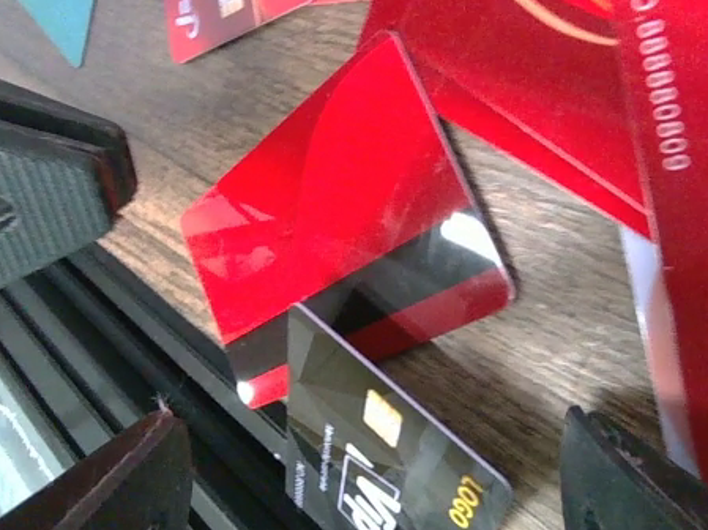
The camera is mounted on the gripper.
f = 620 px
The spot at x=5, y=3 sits 22.4 centimeters from the camera.
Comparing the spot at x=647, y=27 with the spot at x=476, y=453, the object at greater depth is the spot at x=476, y=453.
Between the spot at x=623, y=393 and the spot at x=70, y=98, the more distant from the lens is the spot at x=70, y=98.
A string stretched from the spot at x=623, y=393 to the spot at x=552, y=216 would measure 2.8 centimeters.
